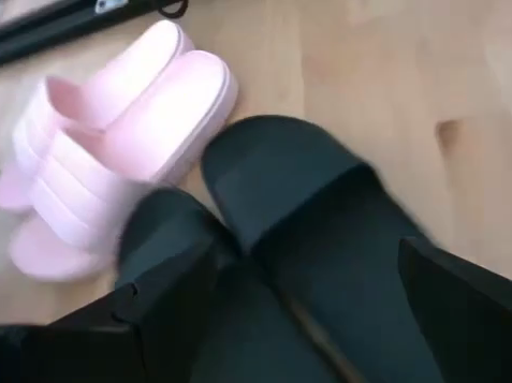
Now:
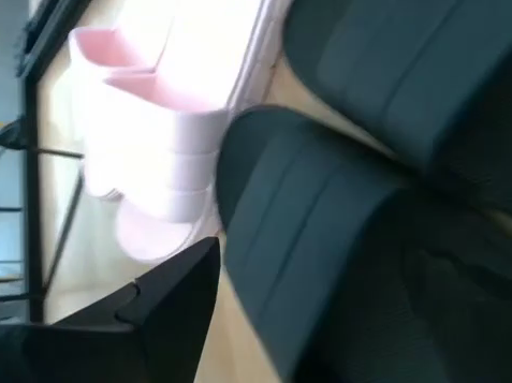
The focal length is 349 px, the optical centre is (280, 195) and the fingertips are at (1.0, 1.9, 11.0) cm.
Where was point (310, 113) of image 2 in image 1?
[206, 204]
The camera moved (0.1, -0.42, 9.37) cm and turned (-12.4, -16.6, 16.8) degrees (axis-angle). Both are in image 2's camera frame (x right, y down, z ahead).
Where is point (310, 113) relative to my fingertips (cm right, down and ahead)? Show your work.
Same point in image 1: (206, 204)
Lens distortion: small
With the camera's turn undone = (206, 204) rotated by (12.4, 16.6, -16.8) degrees = (301, 135)
Disparity in y = 135 - 113 = 22 px
Pixels from centre = 135 - 195 = -60 px
Depth = (focal length * move down - pixels from centre * move ahead) / disparity = (349 * (-0.42) - (-60) * 9.37) / 22 = (-146.58 - (-562.2)) / 22 = 415.62 / 22 = 18.9 cm
Right of the camera = (x - centre x) * depth / focal length = (310 - 280) * 18.9 / 349 = 1.6 cm
Down from the camera = (y - centre y) * depth / focal length = (113 - 195) * 18.9 / 349 = -4.4 cm
From the fingertips = (right, down, depth) - fingertips = (1.6, -4.4, 18.9) - (1.0, 1.9, 11.0) = (0.6, -6.3, 7.9) cm
Would the fingertips close on that exact spot? no
